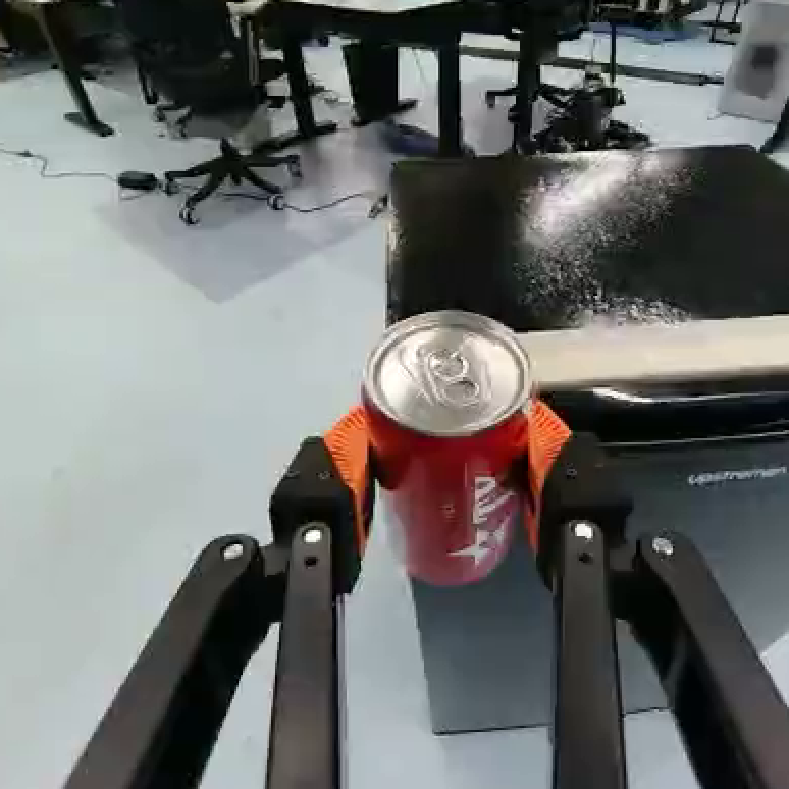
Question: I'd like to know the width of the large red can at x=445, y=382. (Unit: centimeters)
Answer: 5.0 cm

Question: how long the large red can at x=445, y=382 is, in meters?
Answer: 0.111 m

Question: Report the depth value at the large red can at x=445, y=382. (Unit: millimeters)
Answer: 162 mm

